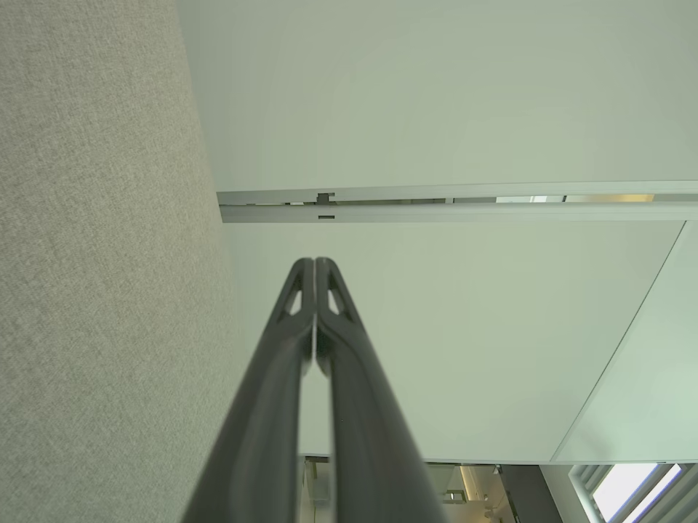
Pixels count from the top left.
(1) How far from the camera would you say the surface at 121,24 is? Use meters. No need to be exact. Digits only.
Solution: 0.22
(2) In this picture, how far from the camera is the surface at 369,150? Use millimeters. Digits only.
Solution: 682
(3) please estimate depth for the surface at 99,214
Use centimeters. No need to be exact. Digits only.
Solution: 20
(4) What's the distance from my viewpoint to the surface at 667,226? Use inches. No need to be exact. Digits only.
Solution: 32
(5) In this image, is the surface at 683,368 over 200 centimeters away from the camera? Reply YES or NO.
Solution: NO
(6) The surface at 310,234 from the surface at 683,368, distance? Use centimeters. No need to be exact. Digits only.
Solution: 107
